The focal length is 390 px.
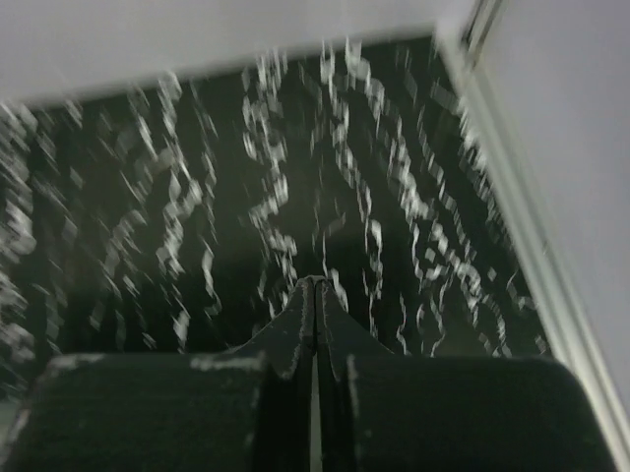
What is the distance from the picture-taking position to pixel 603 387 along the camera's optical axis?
386 millimetres

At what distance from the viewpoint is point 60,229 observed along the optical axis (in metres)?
0.47

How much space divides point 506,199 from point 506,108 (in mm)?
145

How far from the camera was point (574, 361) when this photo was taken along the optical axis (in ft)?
1.28

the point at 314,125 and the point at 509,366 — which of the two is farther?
the point at 314,125

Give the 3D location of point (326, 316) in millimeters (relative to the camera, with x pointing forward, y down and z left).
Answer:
(107, 21, -2)

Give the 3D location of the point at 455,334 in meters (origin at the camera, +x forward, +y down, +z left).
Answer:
(0.407, 0.100, -0.145)

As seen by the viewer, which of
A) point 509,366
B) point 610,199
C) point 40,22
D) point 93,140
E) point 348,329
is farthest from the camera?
point 93,140

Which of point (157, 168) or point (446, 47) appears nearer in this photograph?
point (157, 168)

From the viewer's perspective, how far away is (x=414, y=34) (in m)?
0.54

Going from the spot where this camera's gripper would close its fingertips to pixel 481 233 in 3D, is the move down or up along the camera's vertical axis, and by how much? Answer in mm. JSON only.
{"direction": "up", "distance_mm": 27}

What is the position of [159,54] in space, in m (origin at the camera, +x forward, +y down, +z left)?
(0.496, -0.242, 0.207)

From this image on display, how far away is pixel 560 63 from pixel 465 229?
7.96 inches

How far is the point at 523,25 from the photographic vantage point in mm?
454

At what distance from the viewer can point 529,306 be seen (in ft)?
1.35

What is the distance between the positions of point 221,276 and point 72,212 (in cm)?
21.5

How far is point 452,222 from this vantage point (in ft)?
1.47

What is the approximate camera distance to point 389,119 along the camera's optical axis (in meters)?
0.50

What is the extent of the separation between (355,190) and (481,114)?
199 millimetres

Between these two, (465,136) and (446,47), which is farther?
(446,47)

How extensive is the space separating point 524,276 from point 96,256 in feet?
1.62

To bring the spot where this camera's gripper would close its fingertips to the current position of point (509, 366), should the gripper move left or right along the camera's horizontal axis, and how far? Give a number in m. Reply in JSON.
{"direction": "right", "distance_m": 0.019}

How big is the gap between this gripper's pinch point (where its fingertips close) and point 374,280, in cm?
28.9

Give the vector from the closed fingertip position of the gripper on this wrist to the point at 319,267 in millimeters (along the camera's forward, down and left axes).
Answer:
(289, 12, -2)

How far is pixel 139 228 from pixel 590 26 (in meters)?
0.52

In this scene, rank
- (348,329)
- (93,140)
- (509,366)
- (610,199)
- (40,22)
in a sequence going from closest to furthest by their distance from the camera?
(509,366)
(348,329)
(610,199)
(40,22)
(93,140)

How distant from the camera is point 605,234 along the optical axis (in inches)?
15.32
